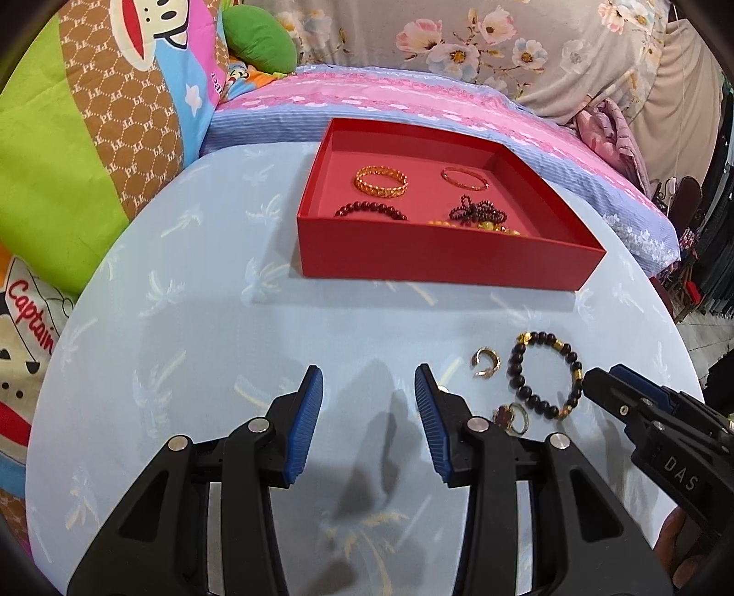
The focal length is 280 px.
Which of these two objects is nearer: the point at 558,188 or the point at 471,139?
the point at 471,139

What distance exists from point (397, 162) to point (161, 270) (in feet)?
0.96

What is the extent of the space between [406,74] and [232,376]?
116.8cm

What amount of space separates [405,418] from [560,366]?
117 mm

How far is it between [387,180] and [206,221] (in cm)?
19.2

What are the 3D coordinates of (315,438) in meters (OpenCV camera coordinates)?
(-0.025, 0.068, 0.122)

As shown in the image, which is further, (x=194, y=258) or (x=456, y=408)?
(x=194, y=258)

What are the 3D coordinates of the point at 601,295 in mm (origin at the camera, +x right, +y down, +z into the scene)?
(232, -2, 209)

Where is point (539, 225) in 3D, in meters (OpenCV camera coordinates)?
(0.187, -0.078, 0.258)

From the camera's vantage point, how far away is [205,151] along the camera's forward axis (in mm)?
397

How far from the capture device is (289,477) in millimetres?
62

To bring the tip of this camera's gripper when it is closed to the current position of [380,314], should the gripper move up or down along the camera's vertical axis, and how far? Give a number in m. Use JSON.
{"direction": "up", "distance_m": 0.025}

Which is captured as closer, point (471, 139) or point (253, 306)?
point (253, 306)

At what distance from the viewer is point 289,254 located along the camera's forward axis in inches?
7.96

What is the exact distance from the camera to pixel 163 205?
9.44 inches

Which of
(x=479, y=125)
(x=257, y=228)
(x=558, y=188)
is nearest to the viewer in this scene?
(x=257, y=228)

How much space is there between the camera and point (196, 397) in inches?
4.93

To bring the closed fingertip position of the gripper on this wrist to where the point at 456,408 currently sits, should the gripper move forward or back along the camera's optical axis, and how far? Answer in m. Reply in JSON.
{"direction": "back", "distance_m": 0.044}

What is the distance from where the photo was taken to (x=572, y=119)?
0.84m

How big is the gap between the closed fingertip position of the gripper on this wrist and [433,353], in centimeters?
4.8

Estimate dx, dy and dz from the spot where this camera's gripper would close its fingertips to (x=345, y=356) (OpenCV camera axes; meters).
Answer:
(-0.012, -0.002, 0.023)

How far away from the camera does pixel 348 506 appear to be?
102 mm

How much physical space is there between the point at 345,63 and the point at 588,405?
127.7cm

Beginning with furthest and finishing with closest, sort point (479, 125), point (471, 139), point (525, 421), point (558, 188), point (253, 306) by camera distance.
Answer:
point (479, 125), point (558, 188), point (471, 139), point (253, 306), point (525, 421)

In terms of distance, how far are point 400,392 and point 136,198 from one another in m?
0.34

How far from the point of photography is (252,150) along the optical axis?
33.9cm

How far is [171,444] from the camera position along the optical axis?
6.0 centimetres
